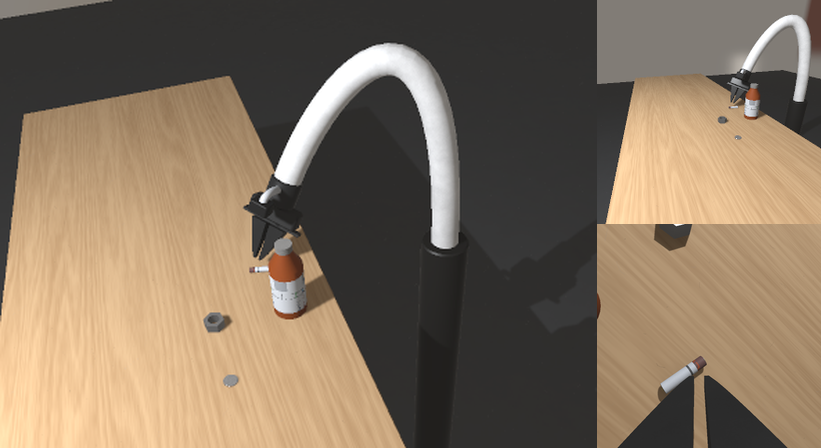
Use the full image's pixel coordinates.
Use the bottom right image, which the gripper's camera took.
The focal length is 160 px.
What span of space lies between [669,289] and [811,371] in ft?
0.614

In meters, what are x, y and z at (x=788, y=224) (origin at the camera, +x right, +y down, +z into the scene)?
(0.109, -0.153, 0.226)

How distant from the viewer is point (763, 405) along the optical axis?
17.0 centimetres

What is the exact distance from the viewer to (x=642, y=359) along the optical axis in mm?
140

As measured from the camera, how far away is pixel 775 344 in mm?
187

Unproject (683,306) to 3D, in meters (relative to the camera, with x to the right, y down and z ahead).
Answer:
(-0.025, -0.029, 0.160)

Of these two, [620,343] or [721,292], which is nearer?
[620,343]

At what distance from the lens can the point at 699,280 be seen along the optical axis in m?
0.170

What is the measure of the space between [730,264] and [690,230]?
0.189 feet

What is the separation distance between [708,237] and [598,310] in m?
0.139

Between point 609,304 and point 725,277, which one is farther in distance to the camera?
point 725,277

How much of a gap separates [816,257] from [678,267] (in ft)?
0.648

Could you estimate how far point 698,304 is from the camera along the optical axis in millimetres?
165

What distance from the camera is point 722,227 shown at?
0.626 ft

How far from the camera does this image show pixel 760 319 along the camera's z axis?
186 mm

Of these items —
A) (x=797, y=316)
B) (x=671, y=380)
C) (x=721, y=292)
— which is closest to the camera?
(x=671, y=380)

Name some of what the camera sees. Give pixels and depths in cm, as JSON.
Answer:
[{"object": "battery", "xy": [683, 374], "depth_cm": 13.9}]

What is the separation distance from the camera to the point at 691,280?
0.548ft
